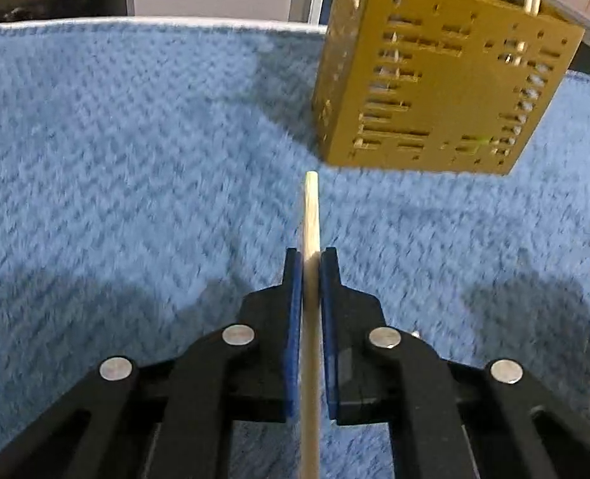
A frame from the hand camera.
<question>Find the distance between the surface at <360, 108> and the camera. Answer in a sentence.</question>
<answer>The surface at <360, 108> sits about 21.4 centimetres away.</answer>
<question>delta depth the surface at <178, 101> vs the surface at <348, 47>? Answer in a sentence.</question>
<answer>It's 7.5 centimetres deeper.</answer>
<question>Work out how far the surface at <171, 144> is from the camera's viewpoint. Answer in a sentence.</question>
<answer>I'd say 24.1 centimetres.</answer>
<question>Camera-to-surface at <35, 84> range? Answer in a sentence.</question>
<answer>It's 25.6 centimetres away.</answer>
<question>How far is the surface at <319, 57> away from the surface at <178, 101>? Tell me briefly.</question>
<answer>Approximately 14.1 centimetres.</answer>
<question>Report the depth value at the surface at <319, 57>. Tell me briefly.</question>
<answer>Roughly 32.8 centimetres from the viewpoint.</answer>
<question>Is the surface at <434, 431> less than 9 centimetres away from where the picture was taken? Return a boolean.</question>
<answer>true</answer>
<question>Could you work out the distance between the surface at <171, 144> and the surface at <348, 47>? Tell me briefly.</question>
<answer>Estimated: 12.7 centimetres.</answer>
